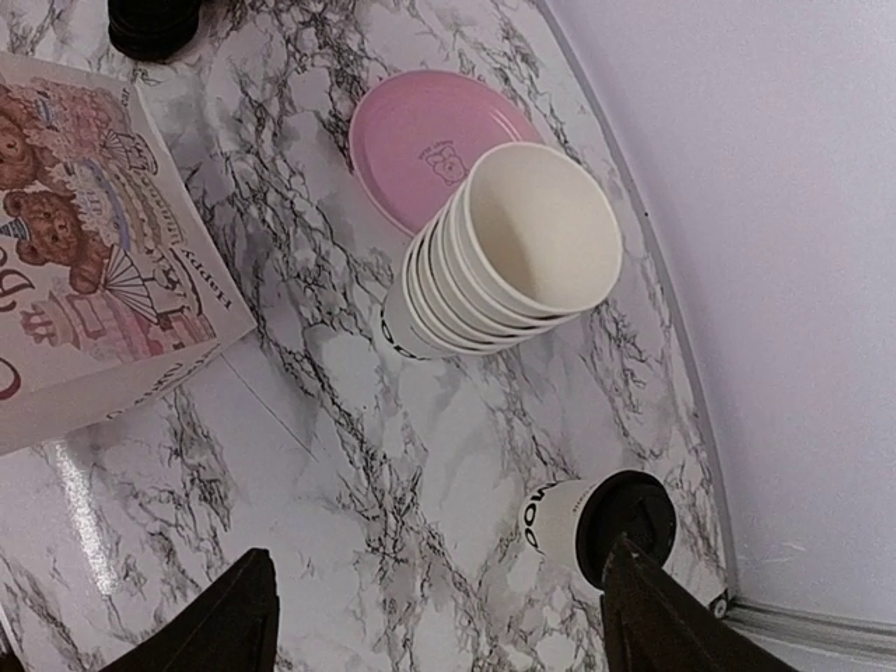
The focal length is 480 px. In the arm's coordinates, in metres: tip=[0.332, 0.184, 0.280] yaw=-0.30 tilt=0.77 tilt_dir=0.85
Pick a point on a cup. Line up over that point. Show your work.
Cup: pixel (574, 521)
Where the gripper would land: (303, 484)
Offset right in the picture ~ 0.168 m
Offset up in the picture ~ -0.026 m
Picture right, in the arm's axes = (cos(yaw), sin(yaw)) = (cos(-0.30), sin(-0.30)) = (0.955, -0.296)
Picture up, in the arm's axes = (-sin(yaw), cos(yaw)) = (0.296, 0.955)
Move = offset right * picture right + offset up * picture up = 0.168 * (0.955, -0.296) + (-0.026) * (0.296, 0.955) = (0.153, -0.075) m
New position = tip + move = (0.332, 0.184) + (0.153, -0.075) = (0.485, 0.109) m
Distance to move = sqrt(0.153**2 + (-0.075)**2) = 0.170 m
Already lined up (within 0.02 m)? 0.170 >= 0.02, so no
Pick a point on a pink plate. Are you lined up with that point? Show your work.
Pink plate: pixel (424, 125)
Where the gripper would land: (303, 484)
Offset right in the picture ~ 0.092 m
Offset up in the picture ~ 0.323 m
Picture right, in the arm's axes = (cos(yaw), sin(yaw)) = (cos(-0.30), sin(-0.30)) = (0.955, -0.296)
Picture up, in the arm's axes = (-sin(yaw), cos(yaw)) = (0.296, 0.955)
Move = offset right * picture right + offset up * picture up = 0.092 * (0.955, -0.296) + 0.323 * (0.296, 0.955) = (0.183, 0.281) m
New position = tip + move = (0.332, 0.184) + (0.183, 0.281) = (0.515, 0.465) m
Distance to move = sqrt(0.183**2 + 0.281**2) = 0.335 m
Lined up (within 0.02 m)? 0.335 >= 0.02, so no
